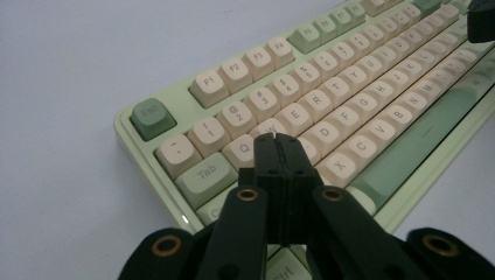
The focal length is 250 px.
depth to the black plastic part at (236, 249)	60mm
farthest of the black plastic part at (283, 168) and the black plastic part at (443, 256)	the black plastic part at (283, 168)
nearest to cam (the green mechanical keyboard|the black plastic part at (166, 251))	the black plastic part
